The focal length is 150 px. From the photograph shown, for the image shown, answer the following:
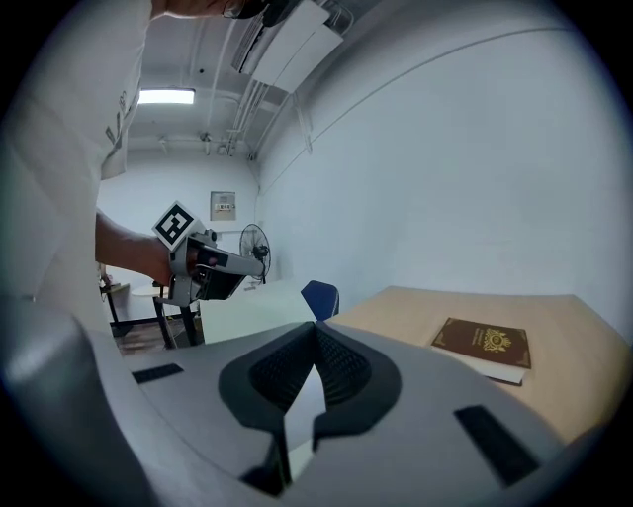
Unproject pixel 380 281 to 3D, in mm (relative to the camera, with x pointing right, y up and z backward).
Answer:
(408, -200, -926)

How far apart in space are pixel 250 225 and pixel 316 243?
1.05 m

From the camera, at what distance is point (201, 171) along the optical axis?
2.10m

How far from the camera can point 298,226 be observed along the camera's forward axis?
167.2cm

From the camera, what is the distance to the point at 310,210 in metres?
1.47

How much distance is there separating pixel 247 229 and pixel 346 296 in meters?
1.65

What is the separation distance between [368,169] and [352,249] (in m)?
0.57

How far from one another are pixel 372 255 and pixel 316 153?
109.7 centimetres

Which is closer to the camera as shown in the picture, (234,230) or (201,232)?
(201,232)

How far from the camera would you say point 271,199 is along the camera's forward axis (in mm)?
2230

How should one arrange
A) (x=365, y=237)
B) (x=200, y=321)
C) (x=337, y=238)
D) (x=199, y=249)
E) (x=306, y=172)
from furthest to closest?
(x=200, y=321)
(x=306, y=172)
(x=337, y=238)
(x=365, y=237)
(x=199, y=249)

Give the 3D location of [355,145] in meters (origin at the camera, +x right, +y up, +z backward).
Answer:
(0.280, 0.786, -0.959)

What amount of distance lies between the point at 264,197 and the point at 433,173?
2469 mm

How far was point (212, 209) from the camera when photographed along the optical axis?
2257 mm

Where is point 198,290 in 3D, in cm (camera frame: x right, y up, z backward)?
(-19.1, -6.3, -19.9)

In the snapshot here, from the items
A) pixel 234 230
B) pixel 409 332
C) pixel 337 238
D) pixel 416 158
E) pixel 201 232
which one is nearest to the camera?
pixel 201 232

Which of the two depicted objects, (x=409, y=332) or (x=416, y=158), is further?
(x=416, y=158)

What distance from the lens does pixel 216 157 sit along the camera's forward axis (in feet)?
7.30

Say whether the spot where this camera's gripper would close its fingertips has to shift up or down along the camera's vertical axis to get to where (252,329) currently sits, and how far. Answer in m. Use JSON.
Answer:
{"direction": "down", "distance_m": 0.154}

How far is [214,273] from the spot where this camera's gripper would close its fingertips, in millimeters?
200

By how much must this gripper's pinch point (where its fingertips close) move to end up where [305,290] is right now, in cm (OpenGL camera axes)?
(-7.7, -20.9, -86.6)

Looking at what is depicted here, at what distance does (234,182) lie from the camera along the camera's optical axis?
2470 mm

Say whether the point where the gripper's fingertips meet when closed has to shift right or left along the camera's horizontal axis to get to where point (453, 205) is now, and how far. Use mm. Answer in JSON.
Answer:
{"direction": "right", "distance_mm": 658}

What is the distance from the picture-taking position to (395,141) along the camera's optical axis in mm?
730

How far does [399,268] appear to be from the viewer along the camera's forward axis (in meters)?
0.82

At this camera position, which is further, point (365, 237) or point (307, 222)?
point (307, 222)

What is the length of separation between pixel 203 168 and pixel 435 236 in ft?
11.01
